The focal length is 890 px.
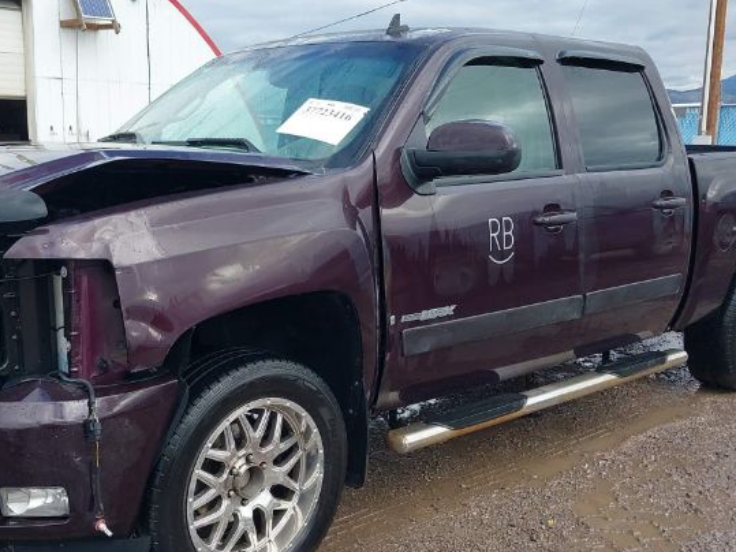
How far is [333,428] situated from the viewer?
10.4 ft

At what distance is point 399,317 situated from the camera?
337cm

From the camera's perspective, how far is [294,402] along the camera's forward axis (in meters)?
3.02

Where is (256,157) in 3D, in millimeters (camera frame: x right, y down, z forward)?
(-382, -402, 3017)

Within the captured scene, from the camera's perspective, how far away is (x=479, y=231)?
11.9 ft

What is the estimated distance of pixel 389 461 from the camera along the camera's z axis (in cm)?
449

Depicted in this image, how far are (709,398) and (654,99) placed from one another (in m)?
1.94

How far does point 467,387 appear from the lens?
383cm

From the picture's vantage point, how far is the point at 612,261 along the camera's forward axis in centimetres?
434

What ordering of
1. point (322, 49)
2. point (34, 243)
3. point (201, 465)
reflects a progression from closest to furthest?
point (34, 243), point (201, 465), point (322, 49)

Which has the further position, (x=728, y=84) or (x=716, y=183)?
(x=728, y=84)

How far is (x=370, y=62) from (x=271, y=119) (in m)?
0.48

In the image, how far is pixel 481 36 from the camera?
3973 mm

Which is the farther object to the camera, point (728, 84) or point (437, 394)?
point (728, 84)

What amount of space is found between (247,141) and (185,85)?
3.52 ft

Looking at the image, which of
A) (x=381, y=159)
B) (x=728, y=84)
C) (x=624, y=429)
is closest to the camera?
(x=381, y=159)

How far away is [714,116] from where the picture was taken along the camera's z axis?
57.4 feet

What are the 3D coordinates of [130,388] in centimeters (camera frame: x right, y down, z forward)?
(-70, 33, 255)

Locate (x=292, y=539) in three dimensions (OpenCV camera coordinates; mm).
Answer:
(-266, 934, 3116)

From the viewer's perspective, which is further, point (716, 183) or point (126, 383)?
point (716, 183)

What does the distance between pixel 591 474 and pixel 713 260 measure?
4.98 feet

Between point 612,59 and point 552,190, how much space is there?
3.57 ft

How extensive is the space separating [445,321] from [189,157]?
1.33m
